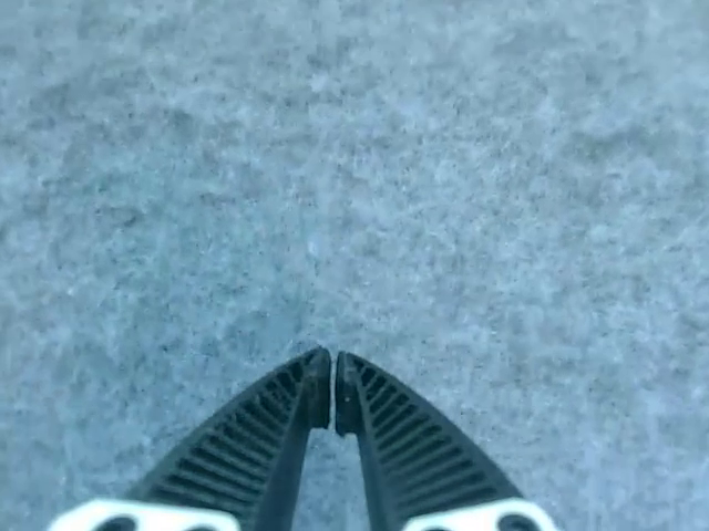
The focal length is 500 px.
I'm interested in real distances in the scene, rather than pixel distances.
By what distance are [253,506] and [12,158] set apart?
0.537ft

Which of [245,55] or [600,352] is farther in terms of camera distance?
[245,55]

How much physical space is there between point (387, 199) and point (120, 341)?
9.4 cm

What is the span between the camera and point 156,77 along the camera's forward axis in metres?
0.179

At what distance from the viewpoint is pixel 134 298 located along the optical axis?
0.158 metres

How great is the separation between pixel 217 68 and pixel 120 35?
1.66 inches

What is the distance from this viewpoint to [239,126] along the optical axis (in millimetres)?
170

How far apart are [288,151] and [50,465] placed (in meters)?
0.120

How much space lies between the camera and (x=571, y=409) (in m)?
0.137

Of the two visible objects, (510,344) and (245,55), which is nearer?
(510,344)

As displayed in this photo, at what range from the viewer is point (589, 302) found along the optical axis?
0.144 metres

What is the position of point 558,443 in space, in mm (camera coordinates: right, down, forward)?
(52, 48, 135)

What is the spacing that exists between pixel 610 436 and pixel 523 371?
28 mm

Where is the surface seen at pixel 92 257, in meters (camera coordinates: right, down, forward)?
(-0.089, -0.003, 0.163)

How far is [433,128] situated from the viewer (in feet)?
0.533

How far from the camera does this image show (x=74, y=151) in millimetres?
175

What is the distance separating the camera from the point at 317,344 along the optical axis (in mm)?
148

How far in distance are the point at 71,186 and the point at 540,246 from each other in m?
0.155

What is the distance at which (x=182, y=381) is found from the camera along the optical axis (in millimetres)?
150

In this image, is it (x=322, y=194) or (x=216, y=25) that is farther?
(x=216, y=25)

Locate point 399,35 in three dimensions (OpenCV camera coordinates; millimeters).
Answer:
(11, -79, 173)

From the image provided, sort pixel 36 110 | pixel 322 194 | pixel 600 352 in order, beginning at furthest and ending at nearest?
pixel 36 110 > pixel 322 194 > pixel 600 352

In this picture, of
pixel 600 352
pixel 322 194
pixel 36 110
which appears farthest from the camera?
pixel 36 110
